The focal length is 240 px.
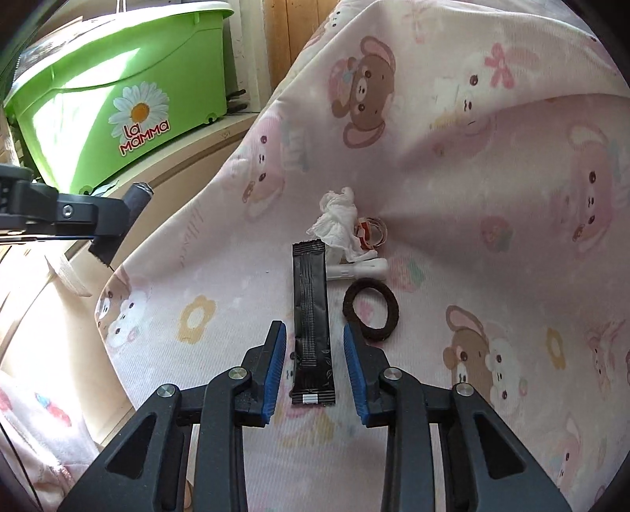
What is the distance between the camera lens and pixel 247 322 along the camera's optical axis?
14.1 cm

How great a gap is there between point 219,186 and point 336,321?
0.116 m

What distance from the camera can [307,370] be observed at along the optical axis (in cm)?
11.8

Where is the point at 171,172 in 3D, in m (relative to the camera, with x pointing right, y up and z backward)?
(-0.242, 0.157, -0.334)

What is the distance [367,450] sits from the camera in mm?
90

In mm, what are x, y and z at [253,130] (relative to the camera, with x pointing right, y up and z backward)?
(-46, 103, -160)

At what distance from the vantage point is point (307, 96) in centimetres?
15.6

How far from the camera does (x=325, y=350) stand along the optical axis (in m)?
0.121

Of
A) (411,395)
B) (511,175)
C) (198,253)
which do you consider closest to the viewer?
(411,395)

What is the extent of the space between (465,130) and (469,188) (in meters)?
0.039

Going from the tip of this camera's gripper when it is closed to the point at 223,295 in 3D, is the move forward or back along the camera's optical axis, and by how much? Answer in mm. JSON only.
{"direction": "forward", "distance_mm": 26}

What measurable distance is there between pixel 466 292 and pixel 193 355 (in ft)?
0.606

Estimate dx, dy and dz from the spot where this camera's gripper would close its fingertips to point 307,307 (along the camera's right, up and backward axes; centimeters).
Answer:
(-0.5, 1.3, -0.5)

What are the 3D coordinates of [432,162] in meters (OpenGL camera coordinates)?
(0.082, 0.073, -0.144)

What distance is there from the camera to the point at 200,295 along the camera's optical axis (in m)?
0.156

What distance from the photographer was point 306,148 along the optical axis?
17.7 cm

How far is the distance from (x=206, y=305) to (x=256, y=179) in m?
0.096

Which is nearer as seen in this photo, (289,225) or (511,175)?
(511,175)

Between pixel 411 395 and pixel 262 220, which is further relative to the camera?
pixel 262 220

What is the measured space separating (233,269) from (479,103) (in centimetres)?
19.4

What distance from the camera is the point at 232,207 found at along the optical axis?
0.542 feet

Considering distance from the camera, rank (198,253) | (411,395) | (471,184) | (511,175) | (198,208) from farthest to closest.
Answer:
(198,253) → (198,208) → (471,184) → (511,175) → (411,395)

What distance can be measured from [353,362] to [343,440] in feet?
0.155

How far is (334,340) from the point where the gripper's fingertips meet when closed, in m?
0.012

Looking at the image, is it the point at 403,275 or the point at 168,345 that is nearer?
the point at 168,345

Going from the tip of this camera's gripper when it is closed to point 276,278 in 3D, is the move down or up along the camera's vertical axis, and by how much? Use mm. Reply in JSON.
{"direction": "up", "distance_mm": 28}

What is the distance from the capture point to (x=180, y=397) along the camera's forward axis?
0.218ft
